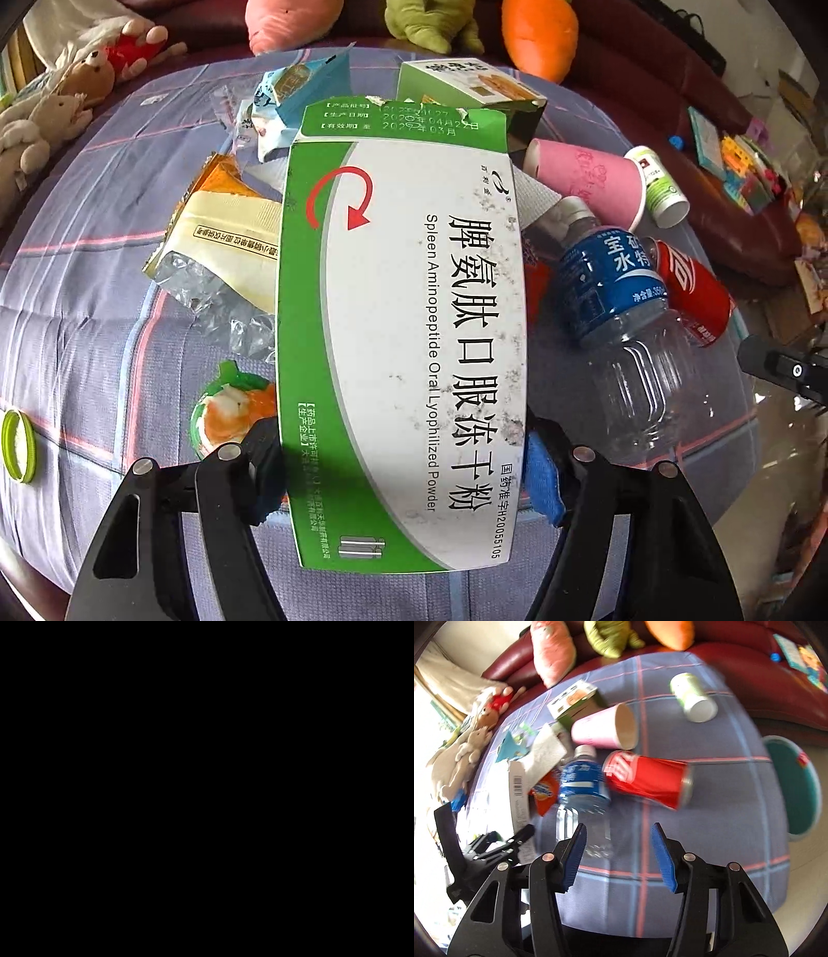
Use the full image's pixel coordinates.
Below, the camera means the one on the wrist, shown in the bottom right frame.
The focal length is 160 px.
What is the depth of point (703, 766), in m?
0.195
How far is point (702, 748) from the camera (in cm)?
20.6
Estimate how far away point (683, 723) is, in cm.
23.5
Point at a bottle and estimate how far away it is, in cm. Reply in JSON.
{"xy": [582, 781], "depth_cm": 18.2}
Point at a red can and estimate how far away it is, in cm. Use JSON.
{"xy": [647, 778], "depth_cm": 16.0}
